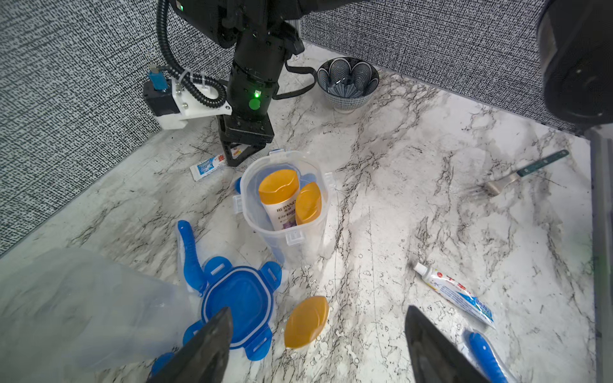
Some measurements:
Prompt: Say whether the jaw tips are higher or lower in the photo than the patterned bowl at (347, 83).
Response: In the photo, the jaw tips appear lower than the patterned bowl at (347, 83).

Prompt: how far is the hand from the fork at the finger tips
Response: It's 42.5 cm.

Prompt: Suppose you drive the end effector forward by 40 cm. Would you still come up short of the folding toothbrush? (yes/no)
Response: no

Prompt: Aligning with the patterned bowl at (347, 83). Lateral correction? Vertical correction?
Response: Adjust 6.9 cm to the right and 8.1 cm up.

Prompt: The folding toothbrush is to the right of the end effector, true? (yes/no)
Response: no

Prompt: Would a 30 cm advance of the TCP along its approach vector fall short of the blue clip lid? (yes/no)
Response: no

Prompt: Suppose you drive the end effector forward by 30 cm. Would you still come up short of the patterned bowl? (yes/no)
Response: yes

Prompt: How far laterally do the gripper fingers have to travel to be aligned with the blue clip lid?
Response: Approximately 9.1 cm to the left.

